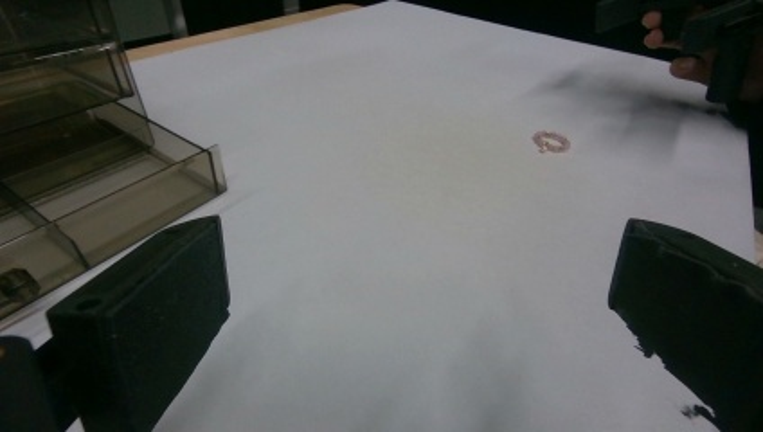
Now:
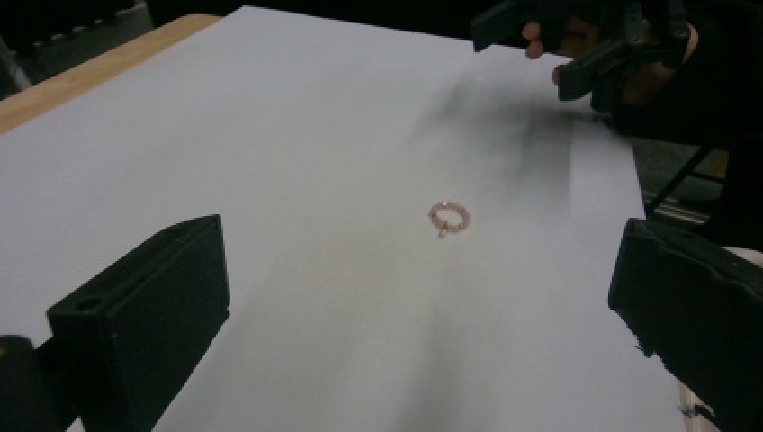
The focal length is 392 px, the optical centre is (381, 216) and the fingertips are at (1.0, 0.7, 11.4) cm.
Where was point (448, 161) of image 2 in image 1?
[557, 111]
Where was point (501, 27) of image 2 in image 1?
[624, 12]
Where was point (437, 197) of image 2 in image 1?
[542, 128]
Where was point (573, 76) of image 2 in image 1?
[698, 27]
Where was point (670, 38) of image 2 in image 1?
out of view
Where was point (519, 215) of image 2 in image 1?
[618, 154]
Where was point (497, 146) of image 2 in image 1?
[606, 112]
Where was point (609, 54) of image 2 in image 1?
[735, 11]
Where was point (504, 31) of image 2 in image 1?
[627, 15]
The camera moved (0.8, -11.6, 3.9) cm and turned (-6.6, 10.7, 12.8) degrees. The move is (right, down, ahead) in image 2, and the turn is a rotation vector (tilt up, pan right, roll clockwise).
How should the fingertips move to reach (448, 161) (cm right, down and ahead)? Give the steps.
Match in image 1: (557, 111)
Lens distortion: small
Without the rotation = (557, 111) rotated by (6.6, -10.7, -12.8) degrees = (449, 40)
Shift in y = 40 - 161 = -121 px
Pixels from centre = 40 - 216 = -176 px
Depth = (focal length * move down - pixels from centre * move ahead) / shift = (392 * (-11.6) - (-176) * 3.9) / (-121) = (-4547.2 - (-686.4)) / (-121) = -3860.8 / (-121) = 31.9 cm
Right of the camera = (x - centre x) * depth / focal length = (448 - 381) * 31.9 / 392 = 5.5 cm
Down from the camera = (y - centre y) * depth / focal length = (161 - 216) * 31.9 / 392 = -4.5 cm
Offset = (right, down, depth) - fingertips = (5.5, -4.5, 31.9) - (1.0, 0.7, 11.4) = (4.5, -5.2, 20.5) cm
Would the fingertips close on that exact spot? no
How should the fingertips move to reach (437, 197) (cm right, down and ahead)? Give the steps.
Match in image 1: (542, 128)
Lens distortion: small
Without the rotation = (542, 128) rotated by (6.6, -10.7, -12.8) degrees = (439, 60)
Shift in y = 60 - 197 = -137 px
Pixels from centre = 60 - 216 = -156 px
Depth = (focal length * move down - pixels from centre * move ahead) / shift = (392 * (-11.6) - (-156) * 3.9) / (-137) = (-4547.2 - (-608.4)) / (-137) = -3938.8 / (-137) = 28.8 cm
Right of the camera = (x - centre x) * depth / focal length = (437 - 381) * 28.8 / 392 = 4.1 cm
Down from the camera = (y - centre y) * depth / focal length = (197 - 216) * 28.8 / 392 = -1.4 cm
Offset = (right, down, depth) - fingertips = (4.1, -1.4, 28.8) - (1.0, 0.7, 11.4) = (3.1, -2.1, 17.4) cm
Would the fingertips close on that exact spot? no
